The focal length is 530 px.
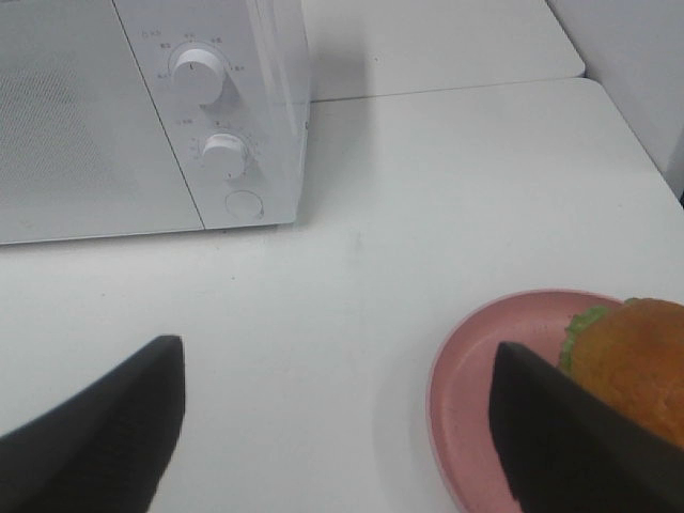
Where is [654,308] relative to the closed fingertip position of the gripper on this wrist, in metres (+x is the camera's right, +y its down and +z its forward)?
(0.180, 0.010, 0.192)

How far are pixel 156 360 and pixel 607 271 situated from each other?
1.441ft

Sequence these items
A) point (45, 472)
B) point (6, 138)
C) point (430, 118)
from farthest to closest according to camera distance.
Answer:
point (430, 118), point (6, 138), point (45, 472)

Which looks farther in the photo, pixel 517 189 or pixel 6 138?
pixel 517 189

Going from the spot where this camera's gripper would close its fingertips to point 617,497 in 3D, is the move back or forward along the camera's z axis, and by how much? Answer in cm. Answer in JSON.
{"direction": "back", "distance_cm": 3.4}

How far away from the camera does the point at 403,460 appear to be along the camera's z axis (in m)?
0.37

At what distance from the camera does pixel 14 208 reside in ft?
1.63

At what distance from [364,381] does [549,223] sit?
234mm

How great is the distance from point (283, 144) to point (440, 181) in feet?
0.60

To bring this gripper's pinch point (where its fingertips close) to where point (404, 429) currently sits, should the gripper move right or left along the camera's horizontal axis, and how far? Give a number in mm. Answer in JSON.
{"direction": "right", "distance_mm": 44}

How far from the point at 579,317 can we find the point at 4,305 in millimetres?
499

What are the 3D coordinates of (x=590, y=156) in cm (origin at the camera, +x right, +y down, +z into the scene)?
(25.8, -8.4, 56.2)

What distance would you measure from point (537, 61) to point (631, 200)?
26.6cm

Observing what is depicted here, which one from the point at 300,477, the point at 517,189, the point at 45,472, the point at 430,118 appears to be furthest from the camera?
the point at 430,118

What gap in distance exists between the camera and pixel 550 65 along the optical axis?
26.98 inches

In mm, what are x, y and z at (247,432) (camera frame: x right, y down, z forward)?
(-69, 142, 391)

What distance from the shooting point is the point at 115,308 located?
1.597 feet

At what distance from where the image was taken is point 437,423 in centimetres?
37.0

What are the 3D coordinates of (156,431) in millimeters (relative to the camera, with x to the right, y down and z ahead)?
(-36, 38, 105)

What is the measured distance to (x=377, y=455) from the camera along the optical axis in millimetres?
370

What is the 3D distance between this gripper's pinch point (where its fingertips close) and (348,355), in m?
0.31

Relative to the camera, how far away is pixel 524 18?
30.40 inches

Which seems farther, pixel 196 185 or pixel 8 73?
pixel 196 185

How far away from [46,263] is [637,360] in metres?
0.52

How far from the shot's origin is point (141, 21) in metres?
0.37

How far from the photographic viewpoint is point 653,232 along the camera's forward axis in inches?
19.04

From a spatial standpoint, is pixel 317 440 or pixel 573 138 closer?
pixel 317 440
